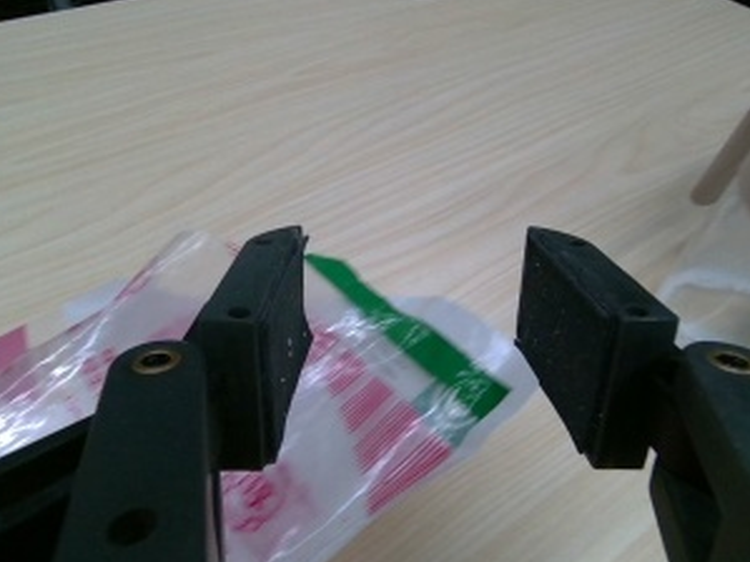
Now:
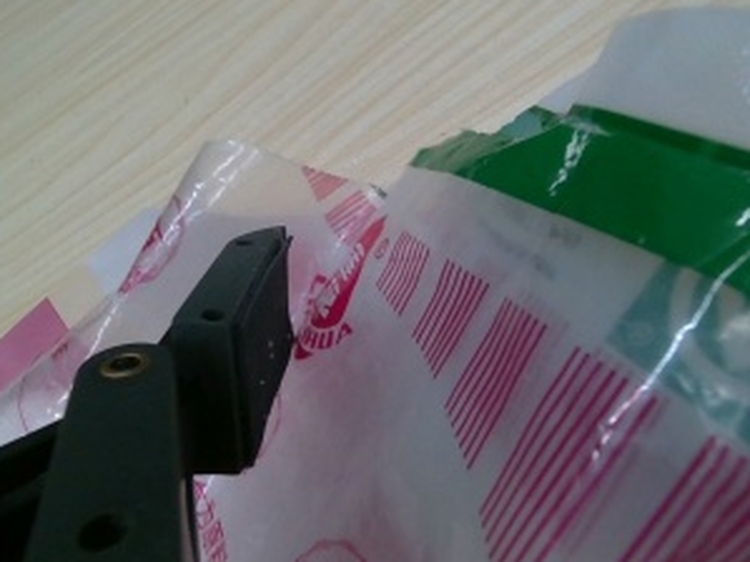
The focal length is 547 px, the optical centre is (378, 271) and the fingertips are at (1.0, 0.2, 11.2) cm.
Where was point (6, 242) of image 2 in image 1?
out of view
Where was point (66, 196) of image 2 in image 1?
out of view
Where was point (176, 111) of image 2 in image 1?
[104, 214]
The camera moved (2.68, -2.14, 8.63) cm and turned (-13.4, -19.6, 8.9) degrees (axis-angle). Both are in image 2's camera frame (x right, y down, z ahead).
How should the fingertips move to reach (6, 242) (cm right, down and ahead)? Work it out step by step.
Match in image 1: out of view, so can't triangulate
Depth ≈ 20.3 cm
Right of the camera ≈ -14.0 cm
Down from the camera ≈ -1.1 cm
From the fingertips = (right, down, depth) − fingertips = (-14.0, -1.1, 20.3) − (1.0, 0.2, 11.2) = (-15.0, -1.3, 9.1) cm
If I closed now, would that point be between the fingertips? no
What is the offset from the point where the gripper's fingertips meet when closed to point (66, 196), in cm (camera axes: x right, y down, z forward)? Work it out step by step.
Match in image 1: out of view, so can't triangulate
Depth ≈ 20.4 cm
Right of the camera ≈ -11.8 cm
Down from the camera ≈ -2.8 cm
From the fingertips = (right, down, depth) − fingertips = (-11.8, -2.8, 20.4) − (1.0, 0.2, 11.2) = (-12.8, -3.0, 9.2) cm
If I closed now, would that point be between the fingertips? no
